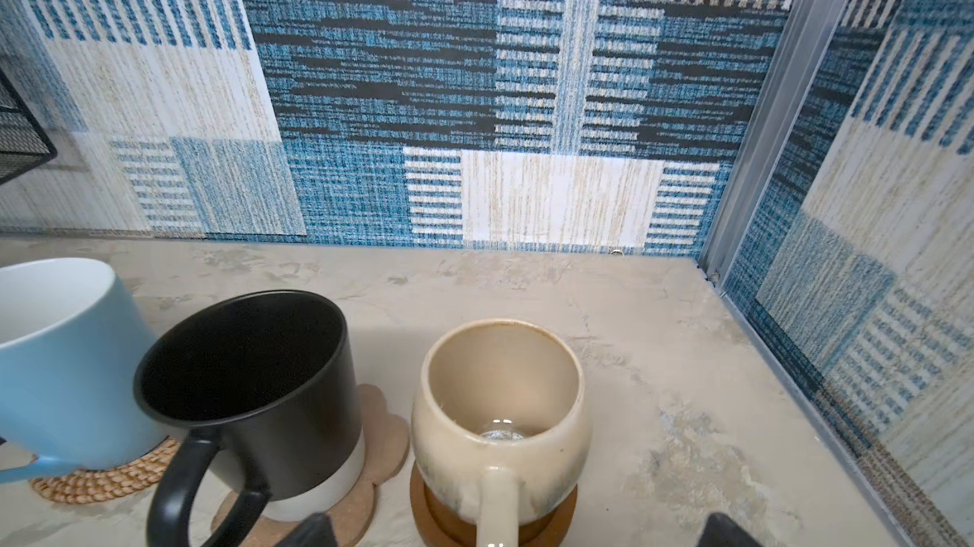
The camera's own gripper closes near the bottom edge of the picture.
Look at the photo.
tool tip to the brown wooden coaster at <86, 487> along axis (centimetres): 10.9
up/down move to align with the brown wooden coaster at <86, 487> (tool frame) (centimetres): 10.3 down
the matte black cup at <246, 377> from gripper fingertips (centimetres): 21.1
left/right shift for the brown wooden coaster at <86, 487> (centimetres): 26.8 left
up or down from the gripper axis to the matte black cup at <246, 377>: down
